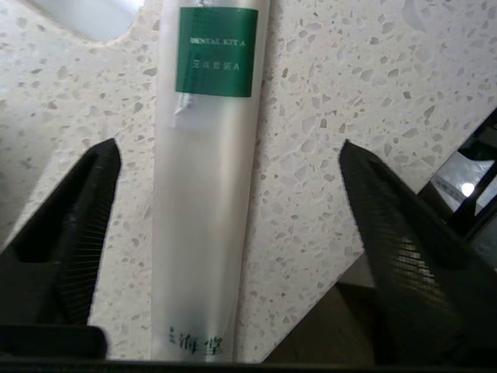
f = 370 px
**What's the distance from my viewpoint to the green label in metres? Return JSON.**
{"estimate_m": 0.122}

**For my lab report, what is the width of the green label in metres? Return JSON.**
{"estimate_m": 0.026}

